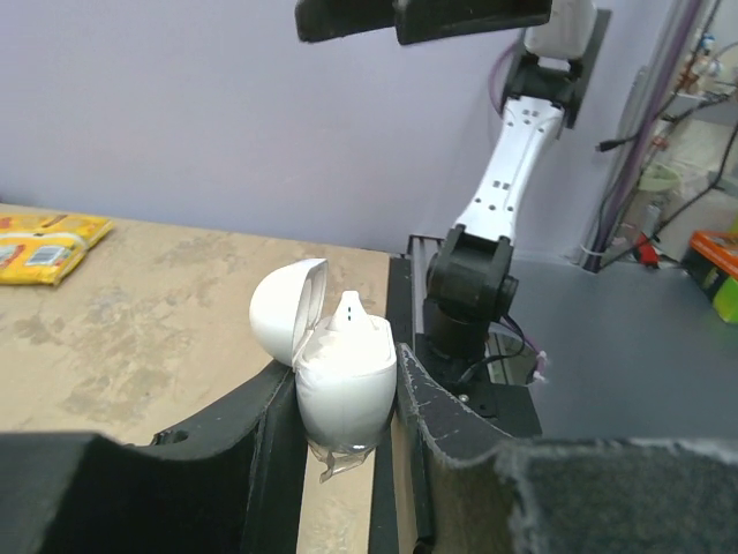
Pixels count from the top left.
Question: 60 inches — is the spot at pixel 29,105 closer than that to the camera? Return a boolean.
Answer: True

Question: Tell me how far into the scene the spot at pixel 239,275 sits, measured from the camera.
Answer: 634 millimeters or so.

